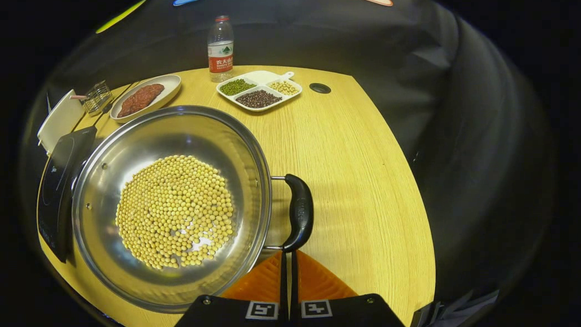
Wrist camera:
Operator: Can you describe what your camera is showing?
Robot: A wide metal pot with yellowish beans in it sits on a table, with a bottle, a divided dish of beans and an oval dish of reddish food behind it, and my gripper at the bottom edge.
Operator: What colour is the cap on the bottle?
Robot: Red
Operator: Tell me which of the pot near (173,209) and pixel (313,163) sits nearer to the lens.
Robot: pot near (173,209)
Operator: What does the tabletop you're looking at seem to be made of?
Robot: It seems to be made of light-coloured wood.
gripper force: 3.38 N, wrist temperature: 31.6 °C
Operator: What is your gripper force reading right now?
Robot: 3.38 N
